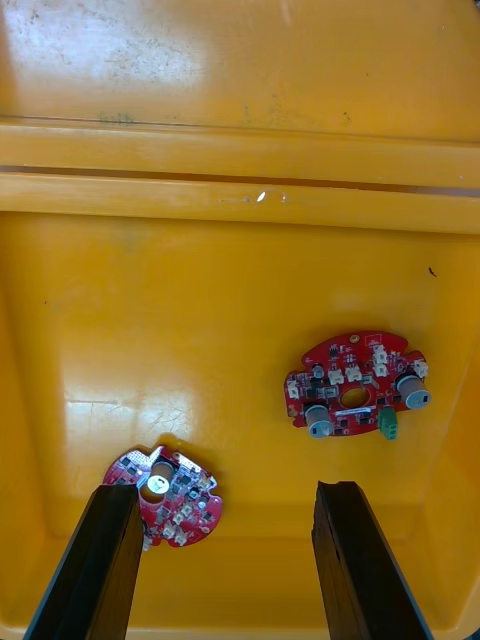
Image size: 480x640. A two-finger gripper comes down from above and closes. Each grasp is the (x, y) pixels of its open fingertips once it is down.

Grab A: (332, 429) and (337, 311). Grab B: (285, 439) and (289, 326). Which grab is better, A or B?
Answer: A

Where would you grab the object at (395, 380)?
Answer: [[371, 434], [388, 318]]

